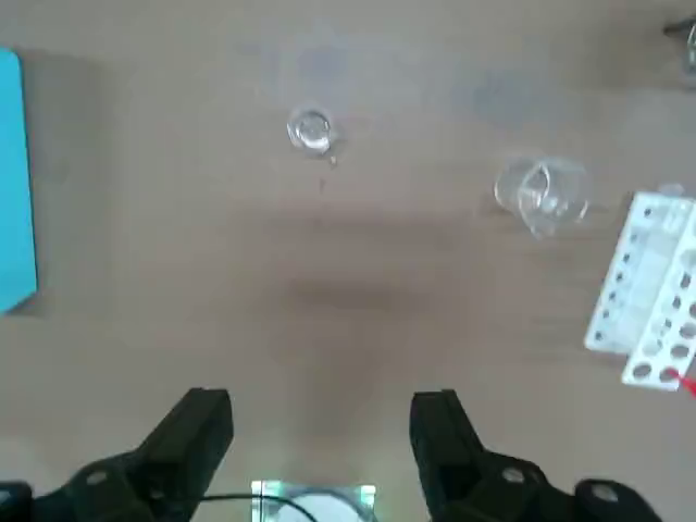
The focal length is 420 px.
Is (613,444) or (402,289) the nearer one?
(402,289)

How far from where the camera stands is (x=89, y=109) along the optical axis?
1.652 feet

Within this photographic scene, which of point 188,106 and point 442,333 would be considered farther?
point 442,333

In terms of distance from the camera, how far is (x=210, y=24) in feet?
1.564

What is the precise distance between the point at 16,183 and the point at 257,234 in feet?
0.951

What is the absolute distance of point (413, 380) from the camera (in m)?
0.613

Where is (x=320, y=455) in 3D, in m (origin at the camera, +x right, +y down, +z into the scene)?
(-0.048, 0.295, 0.652)

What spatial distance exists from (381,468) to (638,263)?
0.475 metres

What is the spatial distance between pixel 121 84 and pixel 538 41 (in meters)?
0.492

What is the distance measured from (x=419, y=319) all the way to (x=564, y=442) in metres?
0.315

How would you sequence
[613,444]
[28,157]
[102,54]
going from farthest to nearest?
1. [613,444]
2. [28,157]
3. [102,54]

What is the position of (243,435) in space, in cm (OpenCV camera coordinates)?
(-16.6, 26.1, 64.2)

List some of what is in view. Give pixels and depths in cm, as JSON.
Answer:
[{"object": "table", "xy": [359, 294], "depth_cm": 57.3}]

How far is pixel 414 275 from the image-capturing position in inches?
22.28

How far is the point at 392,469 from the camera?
26.01 inches

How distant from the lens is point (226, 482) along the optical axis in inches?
26.32

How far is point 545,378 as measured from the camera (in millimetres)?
613

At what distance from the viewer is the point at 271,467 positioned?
659 mm
